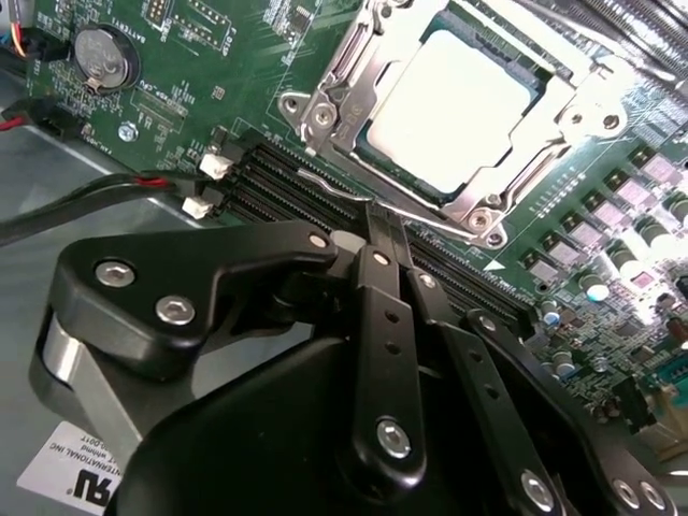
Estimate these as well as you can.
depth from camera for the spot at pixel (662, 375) approximately 7.5 in
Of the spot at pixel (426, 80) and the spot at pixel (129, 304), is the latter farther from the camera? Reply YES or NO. NO
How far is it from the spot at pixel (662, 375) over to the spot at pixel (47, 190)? approximately 10.5 in
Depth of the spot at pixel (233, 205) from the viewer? approximately 6.9 in
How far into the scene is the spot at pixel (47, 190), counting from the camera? approximately 6.0 in
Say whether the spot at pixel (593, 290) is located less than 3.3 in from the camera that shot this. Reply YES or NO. NO
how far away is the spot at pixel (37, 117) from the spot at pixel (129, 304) approximately 5.1 in
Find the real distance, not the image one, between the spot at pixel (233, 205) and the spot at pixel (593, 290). approximately 5.8 in
